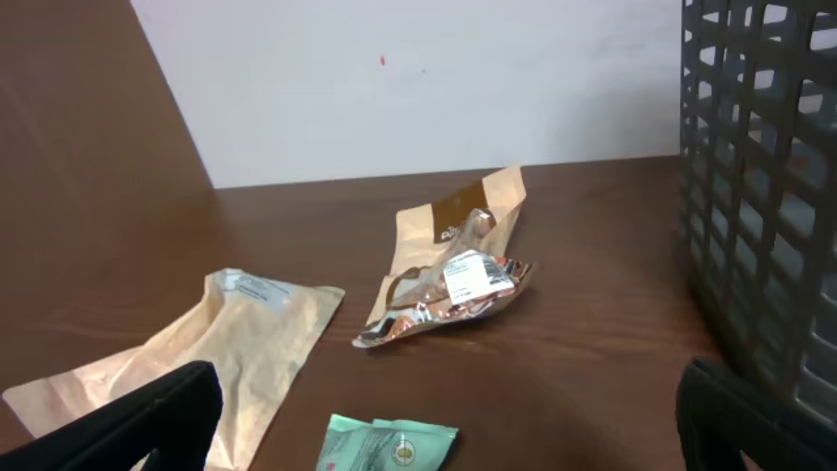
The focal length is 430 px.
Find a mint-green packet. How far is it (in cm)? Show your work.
Pixel: (396, 445)
Edge pixels: (324, 442), (451, 442)
Span in pixels = 451 - 324 = 127 px
Real span ≈ 7.5 cm
Depth = focal length * real span / span in pixels = 430 * 7.5 / 127 = 25.4 cm
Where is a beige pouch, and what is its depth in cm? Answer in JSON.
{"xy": [251, 329], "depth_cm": 34.8}
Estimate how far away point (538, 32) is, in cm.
52.1
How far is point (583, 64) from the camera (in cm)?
53.1
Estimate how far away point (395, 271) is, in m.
0.44
